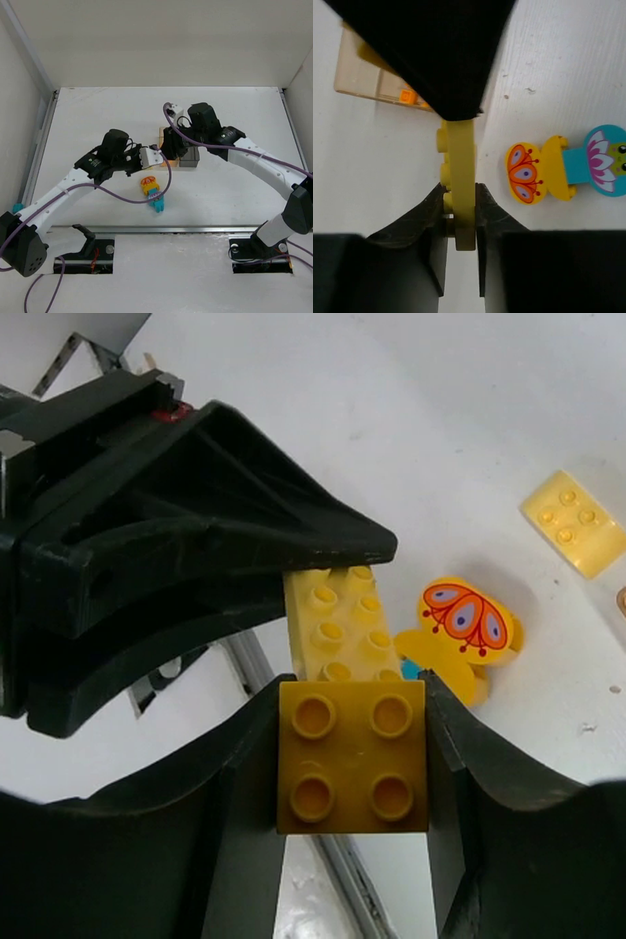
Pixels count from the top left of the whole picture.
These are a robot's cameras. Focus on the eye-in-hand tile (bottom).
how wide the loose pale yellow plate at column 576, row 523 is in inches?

1.3

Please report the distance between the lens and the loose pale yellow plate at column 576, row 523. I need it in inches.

11.9

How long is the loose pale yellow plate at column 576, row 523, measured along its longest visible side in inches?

2.4

